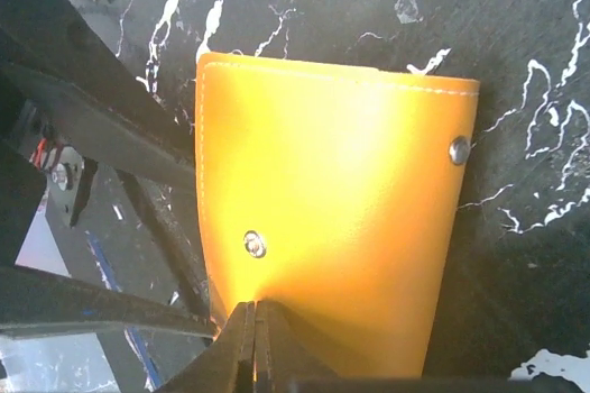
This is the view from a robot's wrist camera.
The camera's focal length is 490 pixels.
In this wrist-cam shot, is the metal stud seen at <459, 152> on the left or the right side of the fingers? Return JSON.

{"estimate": "right"}

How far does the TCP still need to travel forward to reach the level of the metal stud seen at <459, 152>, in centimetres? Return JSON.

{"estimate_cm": 0.7}

